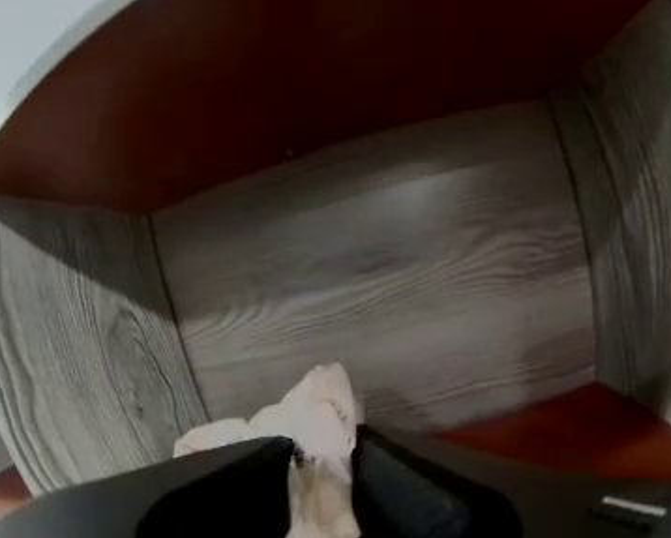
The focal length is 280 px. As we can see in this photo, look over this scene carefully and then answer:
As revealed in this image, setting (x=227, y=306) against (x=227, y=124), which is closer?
(x=227, y=124)

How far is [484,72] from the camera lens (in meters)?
0.120

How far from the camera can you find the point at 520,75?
12.6 cm

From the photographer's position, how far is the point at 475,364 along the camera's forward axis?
17.2 cm

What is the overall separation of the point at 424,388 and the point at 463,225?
0.106 meters

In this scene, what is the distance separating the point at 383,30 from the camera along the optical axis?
0.084 metres

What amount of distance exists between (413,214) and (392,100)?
0.216ft

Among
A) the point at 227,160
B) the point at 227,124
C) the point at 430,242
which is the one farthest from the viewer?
the point at 430,242

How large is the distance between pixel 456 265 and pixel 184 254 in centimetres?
17.8

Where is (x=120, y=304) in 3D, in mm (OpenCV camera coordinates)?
(-128, 20, 140)

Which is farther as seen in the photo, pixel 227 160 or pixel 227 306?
pixel 227 306

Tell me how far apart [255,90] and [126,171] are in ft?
0.247

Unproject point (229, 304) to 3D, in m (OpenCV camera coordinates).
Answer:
(-0.071, 0.024, 0.180)

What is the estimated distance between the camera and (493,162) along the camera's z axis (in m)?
0.163

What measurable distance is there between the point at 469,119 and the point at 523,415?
199mm

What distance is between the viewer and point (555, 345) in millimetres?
169

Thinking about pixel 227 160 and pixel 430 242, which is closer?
pixel 227 160

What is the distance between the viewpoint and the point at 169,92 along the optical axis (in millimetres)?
81

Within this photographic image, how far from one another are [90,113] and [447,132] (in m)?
0.181

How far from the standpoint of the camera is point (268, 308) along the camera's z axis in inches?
7.02

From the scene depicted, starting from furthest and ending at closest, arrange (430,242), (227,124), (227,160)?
1. (430,242)
2. (227,160)
3. (227,124)

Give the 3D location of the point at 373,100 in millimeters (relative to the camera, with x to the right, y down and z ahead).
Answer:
(20, -83, 129)

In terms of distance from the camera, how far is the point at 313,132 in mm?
146
